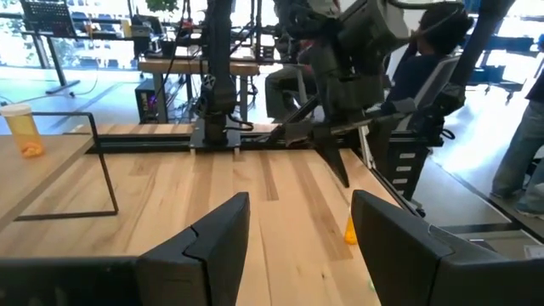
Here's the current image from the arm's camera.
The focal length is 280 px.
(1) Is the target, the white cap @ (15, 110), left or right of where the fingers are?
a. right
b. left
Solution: b
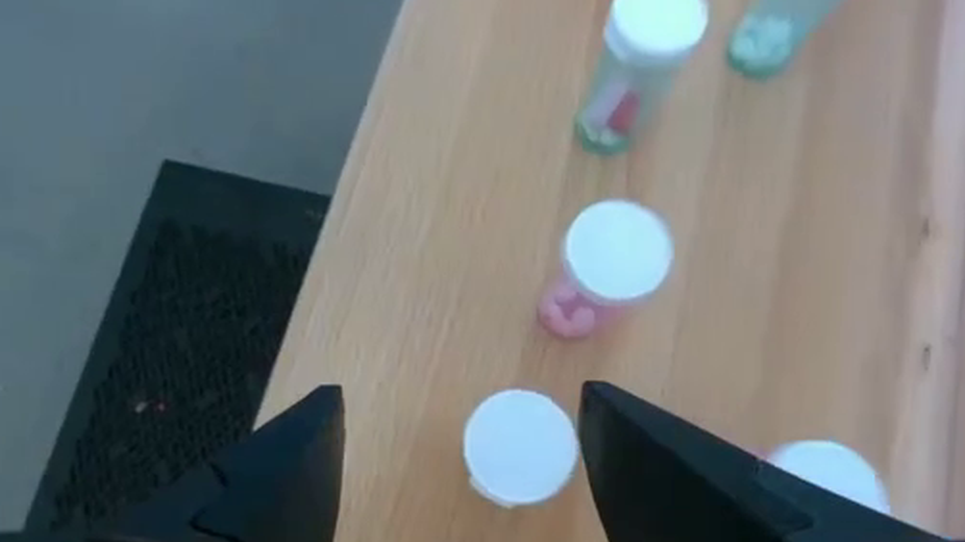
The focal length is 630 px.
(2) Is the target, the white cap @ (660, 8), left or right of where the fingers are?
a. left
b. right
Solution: b
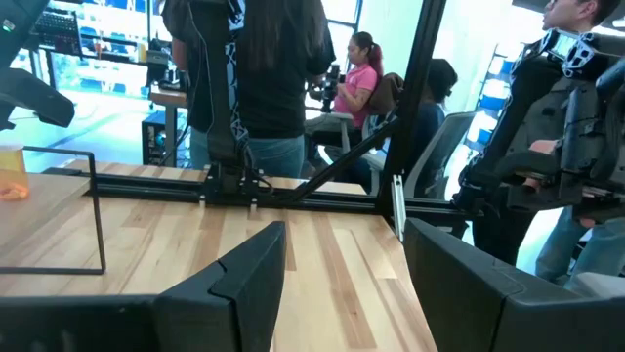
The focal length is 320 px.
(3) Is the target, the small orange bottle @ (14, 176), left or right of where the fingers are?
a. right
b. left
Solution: b
